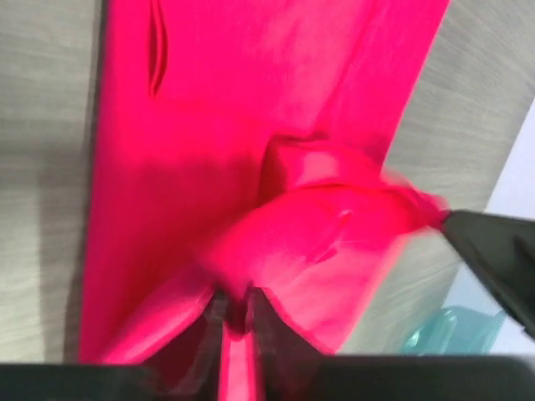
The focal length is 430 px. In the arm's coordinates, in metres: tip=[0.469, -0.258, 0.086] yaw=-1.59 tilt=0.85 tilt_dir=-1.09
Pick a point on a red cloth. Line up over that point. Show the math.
Red cloth: at (224, 65)
Where the gripper would land: (208, 269)
Error right in the image ~ 0.047 m
Error up in the image ~ 0.064 m
Image right, in the arm's axes = (cos(yaw), sin(yaw)) = (cos(-1.59), sin(-1.59)) = (-0.019, -1.000)
Image up, in the arm's axes = (-sin(yaw), cos(yaw)) = (1.000, -0.019)
Move = error right * image right + error up * image up = 0.047 * (-0.019, -1.000) + 0.064 * (1.000, -0.019) = (0.063, -0.048) m
Goal = tip + move = (0.469, -0.258) + (0.063, -0.048) = (0.532, -0.306) m
Length of the move = sqrt(0.063**2 + (-0.048)**2) = 0.079 m
Lined up before the move (within 0.02 m)? 0.079 >= 0.02, so no
